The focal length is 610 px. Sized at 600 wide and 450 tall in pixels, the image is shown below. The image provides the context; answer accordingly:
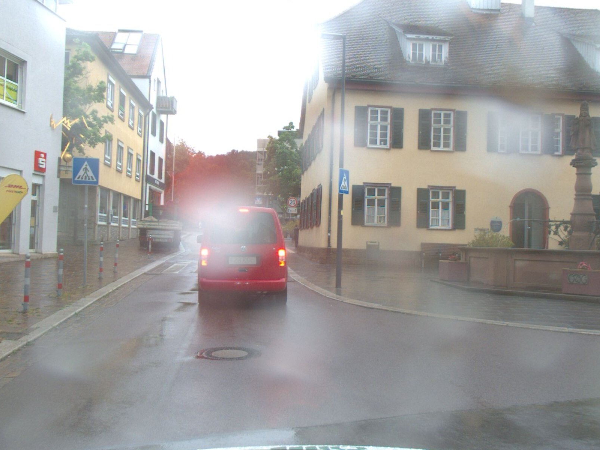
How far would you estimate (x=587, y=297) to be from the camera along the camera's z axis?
1291 centimetres

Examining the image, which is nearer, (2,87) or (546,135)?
(2,87)

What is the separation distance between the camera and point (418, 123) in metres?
24.8

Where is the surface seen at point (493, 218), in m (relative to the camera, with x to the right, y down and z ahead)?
(7.91, -0.25, 24.97)

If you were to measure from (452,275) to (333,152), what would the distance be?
31.0 feet

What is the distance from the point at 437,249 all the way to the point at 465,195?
2.44m

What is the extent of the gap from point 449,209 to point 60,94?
15707 mm

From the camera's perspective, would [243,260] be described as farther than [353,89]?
No

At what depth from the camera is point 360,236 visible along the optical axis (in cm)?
2449

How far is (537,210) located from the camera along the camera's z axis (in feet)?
86.7

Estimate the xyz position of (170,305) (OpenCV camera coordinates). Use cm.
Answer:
(-241, 142, 1117)

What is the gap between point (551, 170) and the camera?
82.8 ft

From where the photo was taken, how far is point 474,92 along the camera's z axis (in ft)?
81.0

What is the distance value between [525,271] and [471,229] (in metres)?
10.4

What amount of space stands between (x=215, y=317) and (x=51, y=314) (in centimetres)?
274

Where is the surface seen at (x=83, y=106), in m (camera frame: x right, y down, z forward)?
(-9.62, -5.01, 26.68)

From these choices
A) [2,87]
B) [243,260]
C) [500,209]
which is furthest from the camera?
[500,209]

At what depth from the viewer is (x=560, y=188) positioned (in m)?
25.2

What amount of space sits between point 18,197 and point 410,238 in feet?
47.7

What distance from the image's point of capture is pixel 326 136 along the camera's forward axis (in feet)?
82.1

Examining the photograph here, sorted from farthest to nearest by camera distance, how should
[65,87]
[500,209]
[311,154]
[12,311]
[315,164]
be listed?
[311,154] > [315,164] > [500,209] > [65,87] > [12,311]

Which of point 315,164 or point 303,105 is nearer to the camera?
point 315,164

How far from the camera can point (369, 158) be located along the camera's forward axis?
80.9ft
